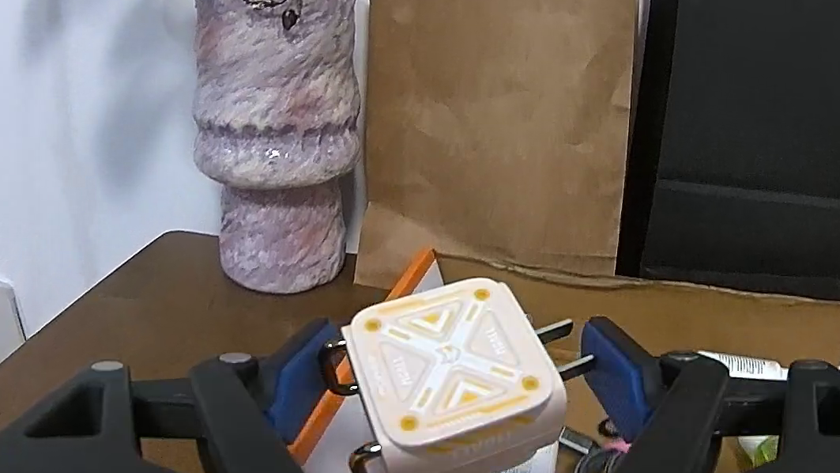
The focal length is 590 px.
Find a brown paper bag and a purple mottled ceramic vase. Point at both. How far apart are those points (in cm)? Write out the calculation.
Brown paper bag: pixel (497, 64), depth ≈ 42.7 cm
Purple mottled ceramic vase: pixel (277, 89), depth ≈ 38.9 cm
Gap in the image plane ≈ 15.4 cm
Depth gap = 42.7 - 38.9 = 3.8 cm
Distance = √(gap in the image plane² + depth gap²) = √(15.4² + 3.8²) = 15.9 cm
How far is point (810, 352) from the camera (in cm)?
35.1
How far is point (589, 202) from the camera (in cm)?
43.3
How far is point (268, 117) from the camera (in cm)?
39.1
